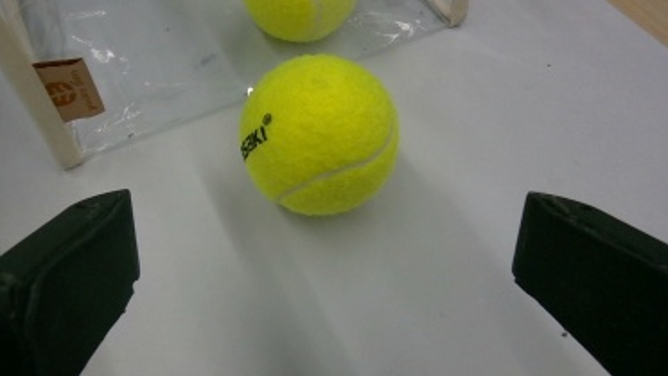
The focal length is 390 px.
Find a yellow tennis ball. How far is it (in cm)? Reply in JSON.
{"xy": [320, 117], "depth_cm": 13.3}
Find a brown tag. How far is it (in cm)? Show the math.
Position in the image: (63, 74)
Opposite edges: (51, 96), (90, 78)
Size in pixels = √((90 − 51)² + (96 − 78)²) = 43 px
Actual size ≈ 1.7 cm
Distance = focal length × actual size ÷ size in pixels = 390 × 1.7 ÷ 43 = 15.4 cm
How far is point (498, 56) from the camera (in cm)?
23.9
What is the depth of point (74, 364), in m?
0.06
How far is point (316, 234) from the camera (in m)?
0.18
